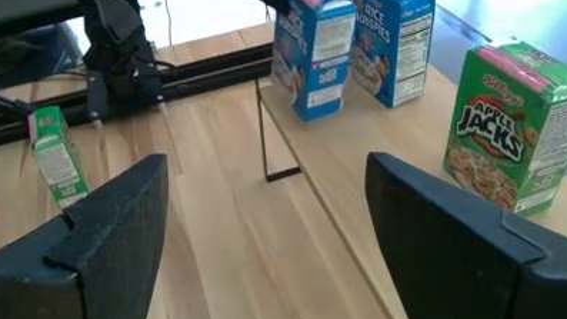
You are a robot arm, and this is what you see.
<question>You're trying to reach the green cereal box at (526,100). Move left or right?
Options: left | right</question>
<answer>right</answer>
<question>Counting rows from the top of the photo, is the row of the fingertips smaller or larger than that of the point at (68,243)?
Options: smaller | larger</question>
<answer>smaller</answer>
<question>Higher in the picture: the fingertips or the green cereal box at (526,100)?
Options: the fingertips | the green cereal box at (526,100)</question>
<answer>the green cereal box at (526,100)</answer>
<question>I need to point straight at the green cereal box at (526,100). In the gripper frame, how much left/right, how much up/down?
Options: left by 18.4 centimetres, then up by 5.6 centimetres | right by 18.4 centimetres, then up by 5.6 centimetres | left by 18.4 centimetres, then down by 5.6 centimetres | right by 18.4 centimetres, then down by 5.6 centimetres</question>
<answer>right by 18.4 centimetres, then down by 5.6 centimetres</answer>
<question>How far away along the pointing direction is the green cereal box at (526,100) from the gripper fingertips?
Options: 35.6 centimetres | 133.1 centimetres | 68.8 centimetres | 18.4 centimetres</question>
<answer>18.4 centimetres</answer>
